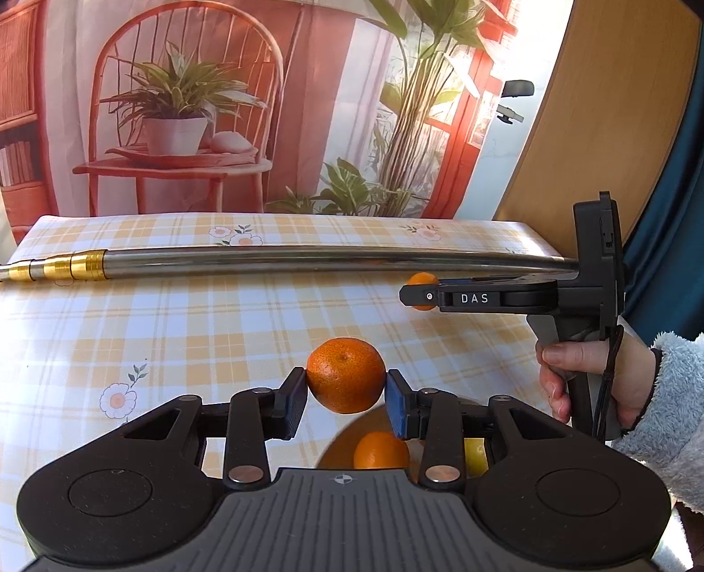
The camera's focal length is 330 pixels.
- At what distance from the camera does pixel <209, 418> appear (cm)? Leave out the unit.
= 8.7
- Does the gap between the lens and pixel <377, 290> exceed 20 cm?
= Yes.
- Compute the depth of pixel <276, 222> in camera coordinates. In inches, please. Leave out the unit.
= 16.9
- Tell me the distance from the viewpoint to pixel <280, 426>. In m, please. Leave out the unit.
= 0.096
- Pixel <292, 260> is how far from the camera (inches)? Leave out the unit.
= 13.3
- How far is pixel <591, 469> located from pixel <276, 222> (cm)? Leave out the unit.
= 42.7
